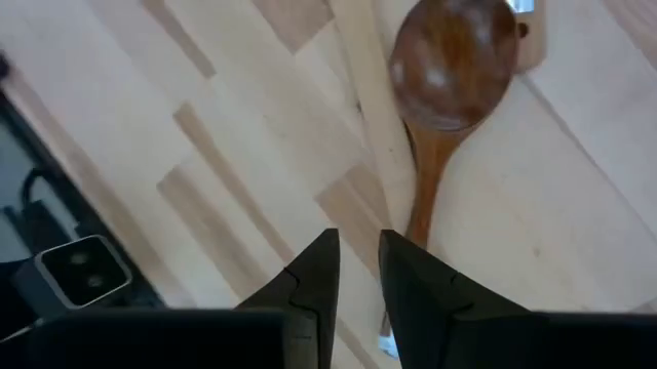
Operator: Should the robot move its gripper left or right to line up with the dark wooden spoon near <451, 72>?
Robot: Right
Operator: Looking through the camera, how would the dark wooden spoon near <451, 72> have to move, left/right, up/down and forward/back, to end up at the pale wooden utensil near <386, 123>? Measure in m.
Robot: Left by 0.023 m; down by 0.016 m; forward by 0.038 m
